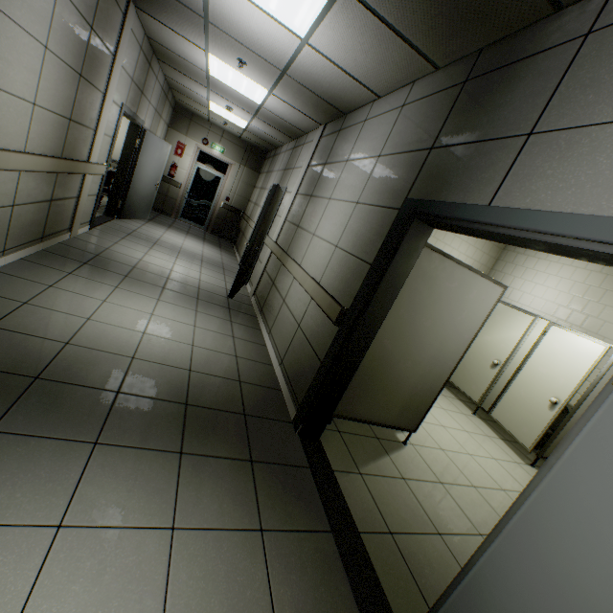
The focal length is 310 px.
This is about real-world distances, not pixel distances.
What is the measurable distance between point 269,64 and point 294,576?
5081mm

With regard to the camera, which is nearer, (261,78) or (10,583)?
(10,583)

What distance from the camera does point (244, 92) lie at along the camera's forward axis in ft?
17.7

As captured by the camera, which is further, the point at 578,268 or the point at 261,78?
the point at 578,268

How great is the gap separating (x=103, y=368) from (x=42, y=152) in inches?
99.3

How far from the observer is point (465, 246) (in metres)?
6.85

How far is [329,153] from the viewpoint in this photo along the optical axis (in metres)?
4.51

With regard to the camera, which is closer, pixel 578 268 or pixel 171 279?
pixel 171 279

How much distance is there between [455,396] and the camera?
5879mm

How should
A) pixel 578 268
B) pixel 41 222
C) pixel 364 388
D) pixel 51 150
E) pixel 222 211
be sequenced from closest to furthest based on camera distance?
pixel 364 388 < pixel 51 150 < pixel 41 222 < pixel 578 268 < pixel 222 211

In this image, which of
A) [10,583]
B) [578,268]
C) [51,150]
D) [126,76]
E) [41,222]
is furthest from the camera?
[578,268]

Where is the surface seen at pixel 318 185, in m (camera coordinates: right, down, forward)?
(0.18, -1.77, 4.48)

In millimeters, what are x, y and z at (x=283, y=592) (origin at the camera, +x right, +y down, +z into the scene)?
(-119, 1447, 1552)

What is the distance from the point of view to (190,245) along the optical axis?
25.6 ft

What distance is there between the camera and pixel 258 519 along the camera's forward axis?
72.8 inches

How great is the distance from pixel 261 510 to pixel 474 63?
3380 mm

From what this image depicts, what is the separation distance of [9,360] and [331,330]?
2.40 metres

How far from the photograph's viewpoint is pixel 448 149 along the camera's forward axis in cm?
216

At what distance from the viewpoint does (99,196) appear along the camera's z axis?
17.5ft

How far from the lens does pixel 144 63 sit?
531cm

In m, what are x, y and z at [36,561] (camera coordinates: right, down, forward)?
(-1.11, 1.05, 1.26)

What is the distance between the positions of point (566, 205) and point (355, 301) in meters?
1.47

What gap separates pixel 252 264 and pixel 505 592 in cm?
595
